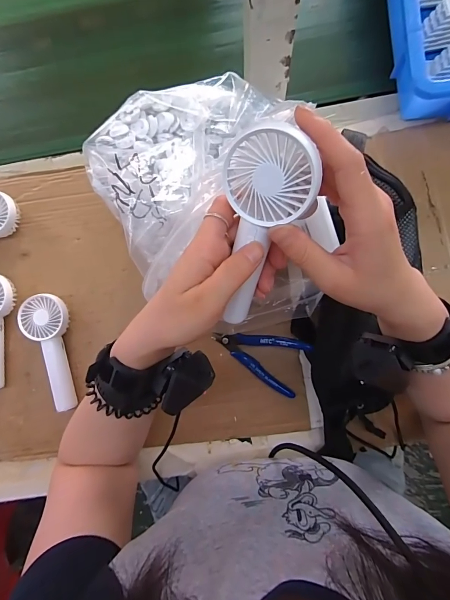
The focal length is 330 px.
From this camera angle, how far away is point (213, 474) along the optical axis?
1.039 ft

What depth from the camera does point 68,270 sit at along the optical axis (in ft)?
1.448

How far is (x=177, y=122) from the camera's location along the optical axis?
34.7 cm

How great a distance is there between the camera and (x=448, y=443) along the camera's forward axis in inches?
12.27

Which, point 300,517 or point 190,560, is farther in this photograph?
point 300,517

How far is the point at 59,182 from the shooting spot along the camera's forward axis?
0.465 meters

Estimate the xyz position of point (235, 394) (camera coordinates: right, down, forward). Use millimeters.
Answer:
(13, 118, 417)

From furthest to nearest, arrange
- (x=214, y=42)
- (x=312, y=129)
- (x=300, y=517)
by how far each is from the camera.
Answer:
1. (x=214, y=42)
2. (x=300, y=517)
3. (x=312, y=129)

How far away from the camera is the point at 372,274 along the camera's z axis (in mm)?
206

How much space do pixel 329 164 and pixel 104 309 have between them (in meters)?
0.348

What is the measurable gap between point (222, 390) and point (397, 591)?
254 mm

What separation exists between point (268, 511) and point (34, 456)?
30.6 cm

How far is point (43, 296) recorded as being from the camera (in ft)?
1.335

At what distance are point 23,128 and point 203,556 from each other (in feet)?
1.920

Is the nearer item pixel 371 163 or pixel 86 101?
pixel 371 163

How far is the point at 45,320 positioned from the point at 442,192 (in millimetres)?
523

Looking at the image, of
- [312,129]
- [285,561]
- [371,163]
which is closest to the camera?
[312,129]

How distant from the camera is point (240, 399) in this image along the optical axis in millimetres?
415

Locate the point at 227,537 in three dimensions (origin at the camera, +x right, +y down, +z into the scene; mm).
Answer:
(2, 177, 249)

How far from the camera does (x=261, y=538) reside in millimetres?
246

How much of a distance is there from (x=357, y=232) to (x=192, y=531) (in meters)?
0.247

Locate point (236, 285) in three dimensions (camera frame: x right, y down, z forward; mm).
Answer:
(8, -9, 213)

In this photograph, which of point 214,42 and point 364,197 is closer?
point 364,197
